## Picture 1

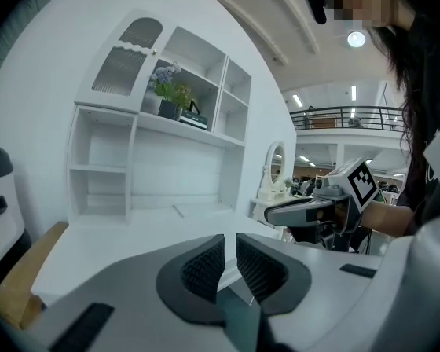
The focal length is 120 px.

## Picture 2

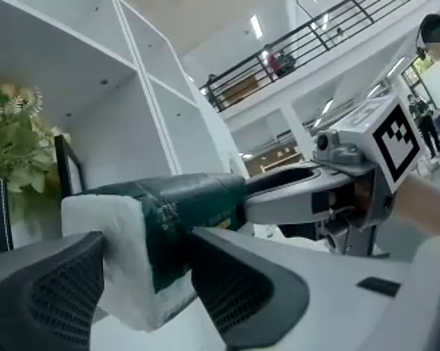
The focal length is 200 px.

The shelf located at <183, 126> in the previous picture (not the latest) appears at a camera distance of 58.8 centimetres.
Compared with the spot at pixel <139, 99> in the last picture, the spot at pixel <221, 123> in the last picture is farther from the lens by 199.9 centimetres.
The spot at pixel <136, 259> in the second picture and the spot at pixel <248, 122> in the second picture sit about 418.9 centimetres from each other.
